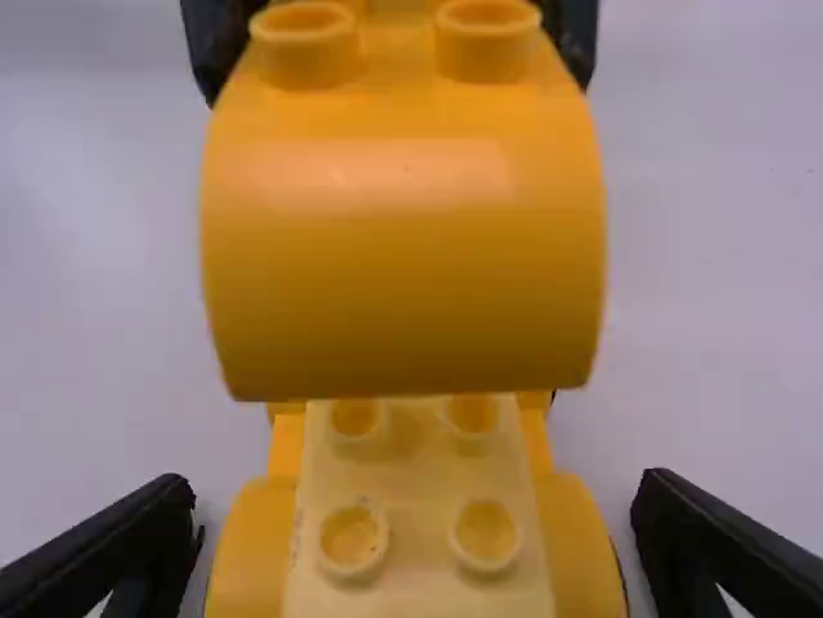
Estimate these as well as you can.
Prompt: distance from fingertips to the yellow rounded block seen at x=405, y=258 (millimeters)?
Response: I'd put it at 67 mm.

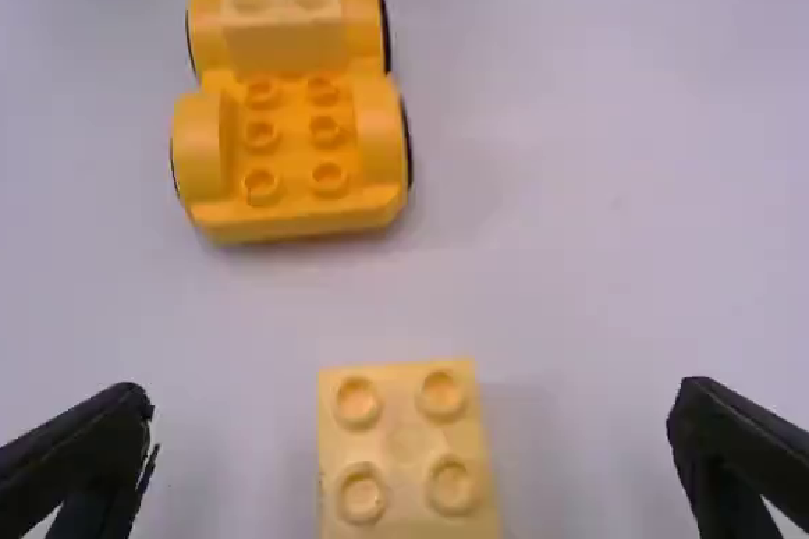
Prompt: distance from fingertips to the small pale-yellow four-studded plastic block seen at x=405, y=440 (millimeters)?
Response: I'd put it at 15 mm.

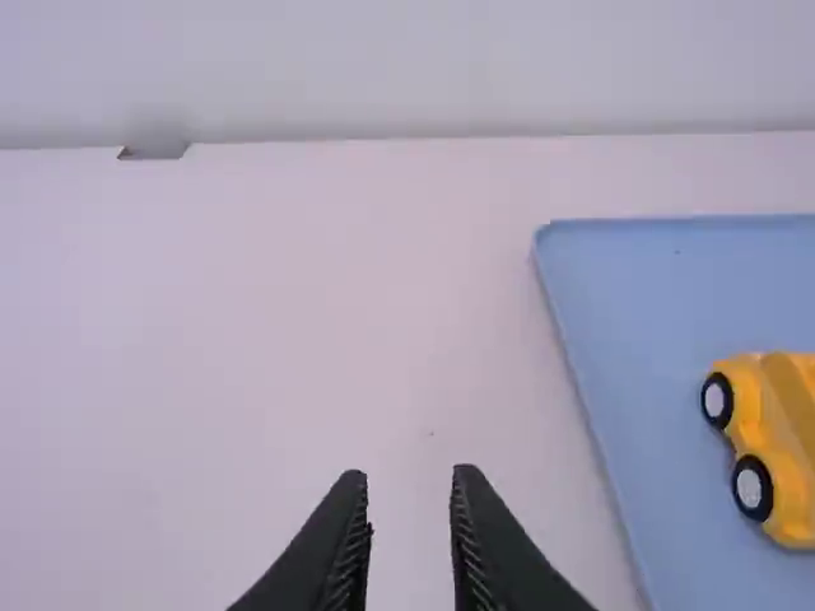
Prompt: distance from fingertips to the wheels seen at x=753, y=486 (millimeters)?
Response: I'd put it at 208 mm.

